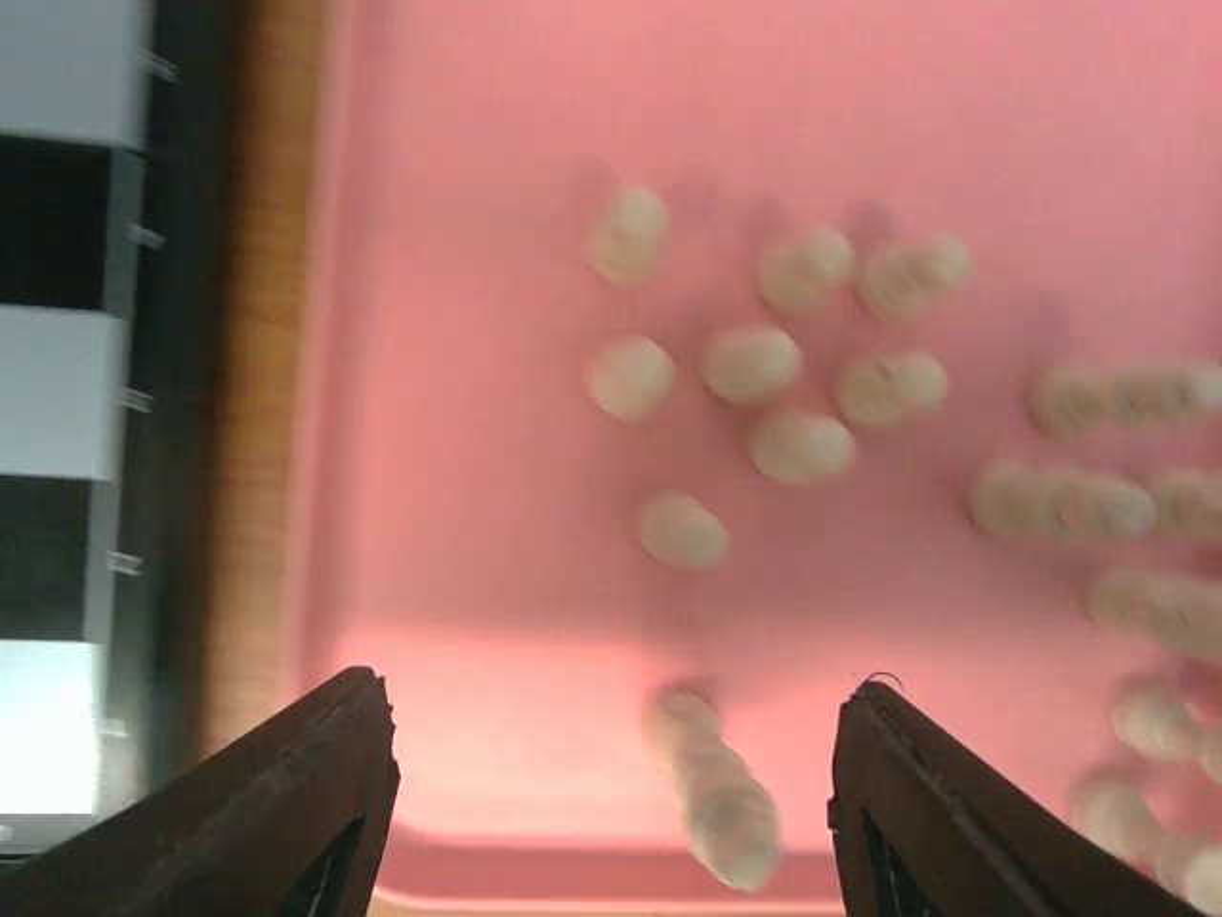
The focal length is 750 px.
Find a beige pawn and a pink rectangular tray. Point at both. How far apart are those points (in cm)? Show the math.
Beige pawn: at (799, 272), depth ≈ 15.5 cm
Pink rectangular tray: at (468, 564), depth ≈ 16.4 cm
Difference across the image ≈ 9.4 cm
Depth difference = 16.4 − 15.5 = 0.9 cm
Straight-line distance = √(difference across the image² + depth difference²) = √(9.4² + 0.9²) = 9.4 cm
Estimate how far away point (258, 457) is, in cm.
16.2
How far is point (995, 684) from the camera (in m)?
0.179
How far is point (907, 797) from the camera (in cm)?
7.1
